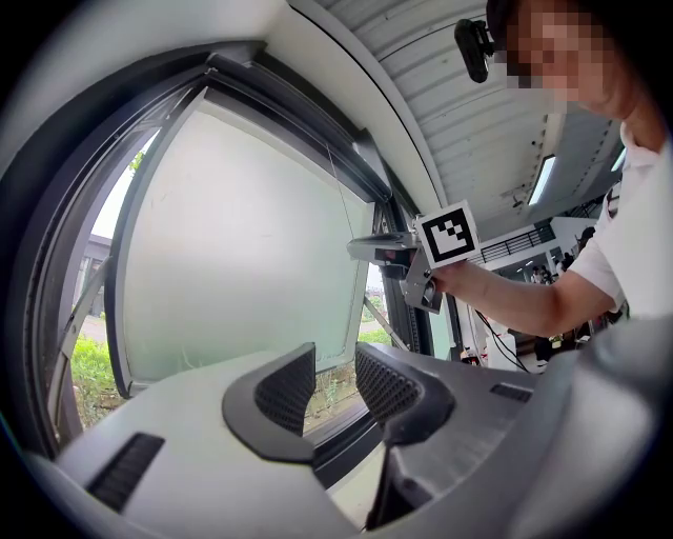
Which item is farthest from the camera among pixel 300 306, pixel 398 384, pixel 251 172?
pixel 300 306

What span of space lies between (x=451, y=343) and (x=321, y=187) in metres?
2.231

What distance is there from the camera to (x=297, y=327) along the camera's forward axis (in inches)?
19.83

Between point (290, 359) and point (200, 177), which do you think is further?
point (200, 177)

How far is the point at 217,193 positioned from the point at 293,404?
1.468 ft

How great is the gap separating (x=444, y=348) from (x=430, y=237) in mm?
1774

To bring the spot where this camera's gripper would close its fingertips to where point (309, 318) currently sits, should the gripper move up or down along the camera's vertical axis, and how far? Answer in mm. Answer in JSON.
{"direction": "down", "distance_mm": 127}

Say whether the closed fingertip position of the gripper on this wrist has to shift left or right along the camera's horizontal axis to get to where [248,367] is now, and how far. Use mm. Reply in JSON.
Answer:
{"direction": "left", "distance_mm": 52}

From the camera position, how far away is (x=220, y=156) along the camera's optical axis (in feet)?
1.008

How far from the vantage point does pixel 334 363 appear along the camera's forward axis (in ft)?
1.916

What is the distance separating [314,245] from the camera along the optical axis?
551mm

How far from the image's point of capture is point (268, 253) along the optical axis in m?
0.431

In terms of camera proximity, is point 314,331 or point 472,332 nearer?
point 314,331

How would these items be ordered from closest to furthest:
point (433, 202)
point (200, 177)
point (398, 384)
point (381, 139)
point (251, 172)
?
point (398, 384) < point (200, 177) < point (251, 172) < point (381, 139) < point (433, 202)

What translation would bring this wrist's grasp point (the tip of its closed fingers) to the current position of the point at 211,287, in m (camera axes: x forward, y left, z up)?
(0.217, 0.304, 0.004)

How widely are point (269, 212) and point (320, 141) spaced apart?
276 millimetres

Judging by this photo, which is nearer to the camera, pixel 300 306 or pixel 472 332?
pixel 300 306

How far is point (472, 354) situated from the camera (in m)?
1.534

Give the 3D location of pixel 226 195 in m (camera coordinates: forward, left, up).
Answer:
(0.336, 0.272, 0.183)

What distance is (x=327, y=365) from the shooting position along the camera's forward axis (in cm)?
56.1

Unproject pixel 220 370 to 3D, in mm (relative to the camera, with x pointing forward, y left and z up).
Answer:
(61, 57, -52)

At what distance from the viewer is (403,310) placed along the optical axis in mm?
574

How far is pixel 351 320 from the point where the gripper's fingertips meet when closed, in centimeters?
61.9

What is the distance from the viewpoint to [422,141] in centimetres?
112.5

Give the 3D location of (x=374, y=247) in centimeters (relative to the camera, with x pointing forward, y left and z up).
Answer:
(23.5, -6.2, 3.0)

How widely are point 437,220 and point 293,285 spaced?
0.432 metres

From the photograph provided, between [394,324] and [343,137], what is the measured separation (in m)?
1.222
